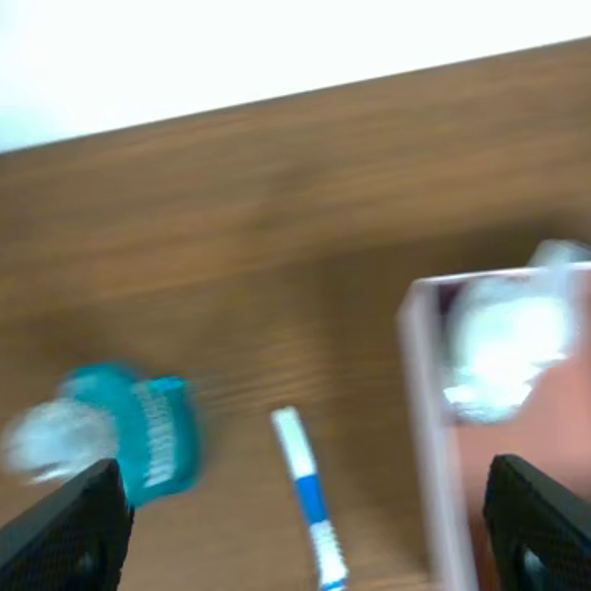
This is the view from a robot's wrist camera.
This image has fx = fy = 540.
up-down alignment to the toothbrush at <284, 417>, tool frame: Down 17 cm.
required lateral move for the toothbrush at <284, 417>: Left.
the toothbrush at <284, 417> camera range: 38 cm.
